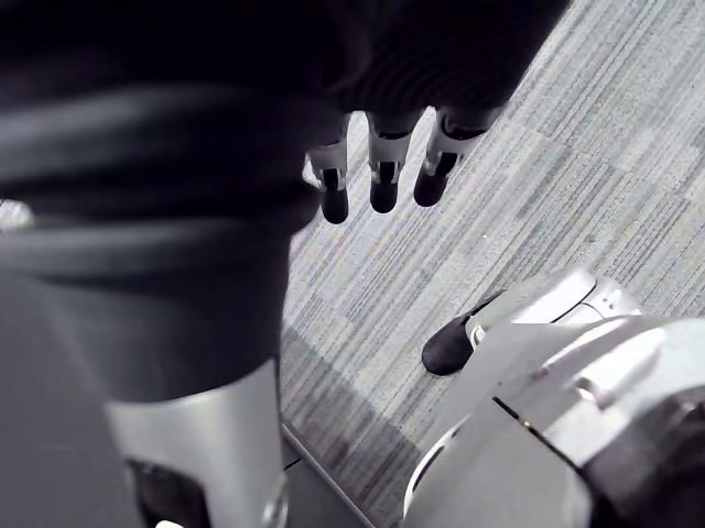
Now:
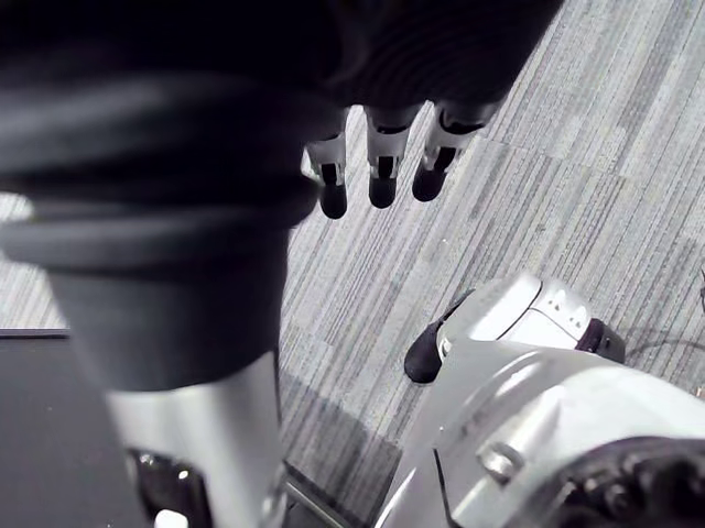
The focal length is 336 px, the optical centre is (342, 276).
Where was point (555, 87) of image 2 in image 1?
[632, 95]
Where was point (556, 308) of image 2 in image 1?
[610, 307]
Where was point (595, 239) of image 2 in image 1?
[646, 259]
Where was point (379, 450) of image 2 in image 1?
[382, 431]
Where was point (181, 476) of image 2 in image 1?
moved
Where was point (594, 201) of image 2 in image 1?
[652, 220]
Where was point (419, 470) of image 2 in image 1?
[474, 415]
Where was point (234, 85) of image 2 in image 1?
on the gripper
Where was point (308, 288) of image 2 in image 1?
[338, 263]
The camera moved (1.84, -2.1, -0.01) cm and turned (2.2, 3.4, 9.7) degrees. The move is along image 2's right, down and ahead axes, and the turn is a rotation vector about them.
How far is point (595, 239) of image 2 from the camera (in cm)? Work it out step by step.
Same point in image 1: (646, 259)
Lens distortion: small
With the camera's turn undone = (646, 259) rotated by (-2.2, -3.4, -9.7) degrees = (605, 226)
Disparity in y = 226 - 239 = -13 px
Pixels from centre = 226 - 276 = -50 px
Depth = (focal length × move down - pixels from centre × move ahead) / disparity = (336 × (-2.1) - (-50) × (-0.01)) / (-13) = (-705.6 - 0.5) / (-13) = -706.1 / (-13) = 54.3 cm
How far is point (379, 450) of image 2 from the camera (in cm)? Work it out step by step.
Same point in image 1: (382, 431)
Lens distortion: small
With the camera's turn undone = (382, 431) rotated by (-2.2, -3.4, -9.7) degrees = (389, 438)
Disparity in y = 438 - 450 = -12 px
Pixels from centre = 438 - 276 = 162 px
Depth = (focal length × move down - pixels from centre × move ahead) / disparity = (336 × (-2.1) - 162 × (-0.01)) / (-12) = (-705.6 - (-1.62)) / (-12) = -703.98 / (-12) = 58.7 cm
